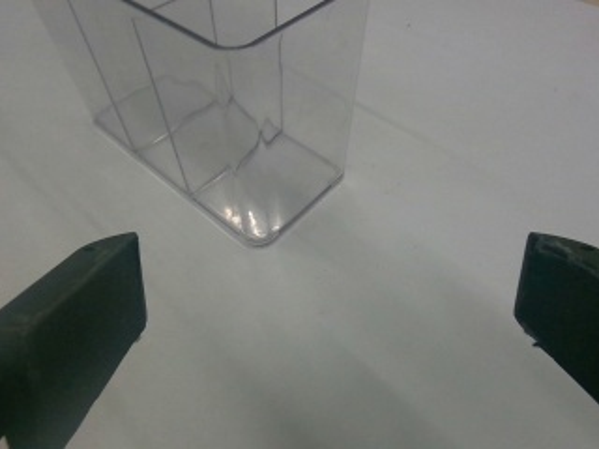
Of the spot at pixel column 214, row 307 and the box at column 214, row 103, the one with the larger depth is the spot at pixel column 214, row 307.
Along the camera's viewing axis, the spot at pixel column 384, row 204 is 17.8 cm out.
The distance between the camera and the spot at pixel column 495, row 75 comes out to 23.5 cm.
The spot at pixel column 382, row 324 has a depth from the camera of 14.5 cm.
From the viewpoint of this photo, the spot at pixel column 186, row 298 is 15.2 cm away.
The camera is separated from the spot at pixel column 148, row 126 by 16.3 cm.
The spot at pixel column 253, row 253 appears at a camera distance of 16.4 cm.
